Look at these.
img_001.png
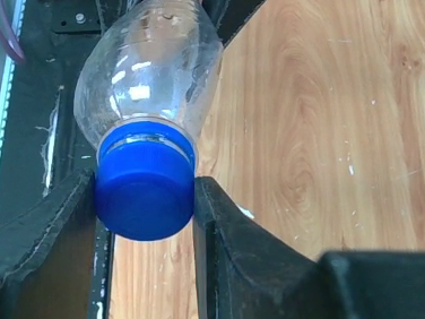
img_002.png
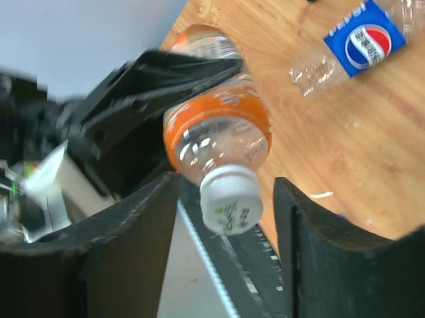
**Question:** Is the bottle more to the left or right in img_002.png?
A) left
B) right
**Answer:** B

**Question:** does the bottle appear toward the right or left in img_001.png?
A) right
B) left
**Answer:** B

